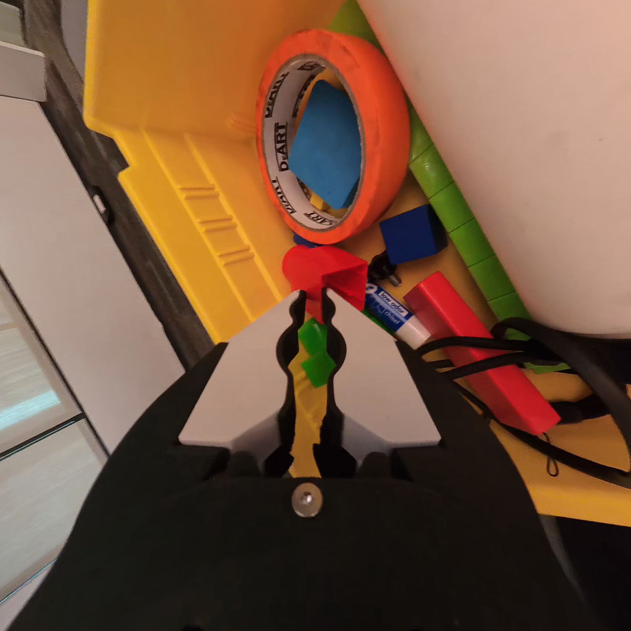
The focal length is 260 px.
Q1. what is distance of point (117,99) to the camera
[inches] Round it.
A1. Roughly 5 in.

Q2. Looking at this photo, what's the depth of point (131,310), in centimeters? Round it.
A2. 222 cm from the camera.

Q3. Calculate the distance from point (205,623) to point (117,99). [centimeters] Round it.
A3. About 21 cm.

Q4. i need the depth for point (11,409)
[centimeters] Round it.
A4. It's roughly 169 cm from the lens.

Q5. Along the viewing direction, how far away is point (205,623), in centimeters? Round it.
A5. The camera is 4 cm from point (205,623).

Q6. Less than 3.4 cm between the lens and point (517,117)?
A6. no

